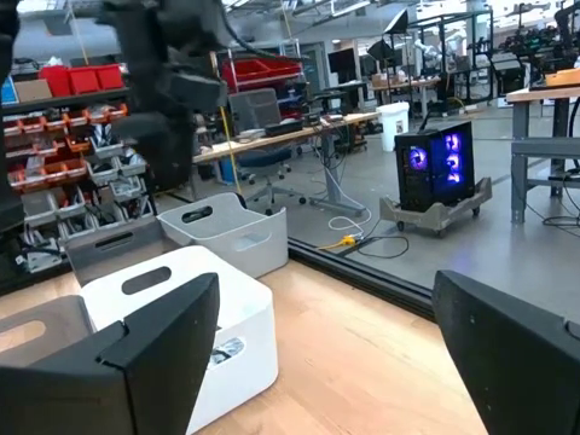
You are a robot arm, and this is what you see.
Which of these is closer to the viewer: pixel (x=504, y=138) or pixel (x=492, y=404)?
Answer:
pixel (x=492, y=404)
Is pixel (x=70, y=44) located more distant from the camera compared to pixel (x=516, y=410)?
Answer:
yes
When you look at this photo, can you tell me which of the two, pixel (x=239, y=301) or pixel (x=306, y=230), is positioned farther away from the camera that took it?
Answer:
pixel (x=306, y=230)
Roughly how far is pixel (x=70, y=44) from pixel (x=239, y=301) in the actual scene? Roughly is fine. Don't use digits.
Answer:
four hundred thirty-one centimetres
